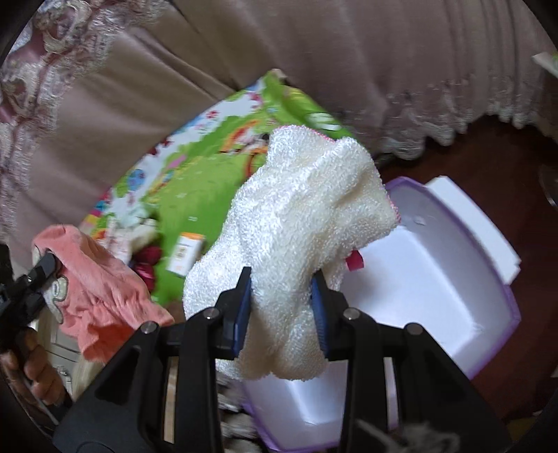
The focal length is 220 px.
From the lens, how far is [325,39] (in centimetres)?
46.5

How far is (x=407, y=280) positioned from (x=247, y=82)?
0.730m

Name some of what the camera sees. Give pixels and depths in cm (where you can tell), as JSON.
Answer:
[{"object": "white towel", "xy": [299, 223], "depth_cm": 10.3}, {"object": "dark reddish-brown floor", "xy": [488, 163]}, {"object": "long taupe curtain", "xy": [314, 62], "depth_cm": 53.6}, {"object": "white bin", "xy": [453, 278], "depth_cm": 22.3}]

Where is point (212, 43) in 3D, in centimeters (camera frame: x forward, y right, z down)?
(46.5, -21.1, -52.2)

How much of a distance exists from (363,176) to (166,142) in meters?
0.780

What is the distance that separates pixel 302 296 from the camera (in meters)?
0.101

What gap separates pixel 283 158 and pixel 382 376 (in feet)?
0.397

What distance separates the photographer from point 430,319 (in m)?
0.222

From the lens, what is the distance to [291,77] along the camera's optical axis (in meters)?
0.604

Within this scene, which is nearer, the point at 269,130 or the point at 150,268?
the point at 150,268

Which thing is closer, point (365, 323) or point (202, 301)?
point (365, 323)

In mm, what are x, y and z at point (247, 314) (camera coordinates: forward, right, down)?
(87, -15, 43)

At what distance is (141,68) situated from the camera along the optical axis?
42.8cm

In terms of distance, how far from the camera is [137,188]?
70.3cm

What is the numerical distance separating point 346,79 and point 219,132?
1.487ft

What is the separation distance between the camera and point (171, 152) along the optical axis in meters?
0.680

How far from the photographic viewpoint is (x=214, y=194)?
1.366ft

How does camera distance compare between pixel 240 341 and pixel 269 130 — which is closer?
pixel 240 341
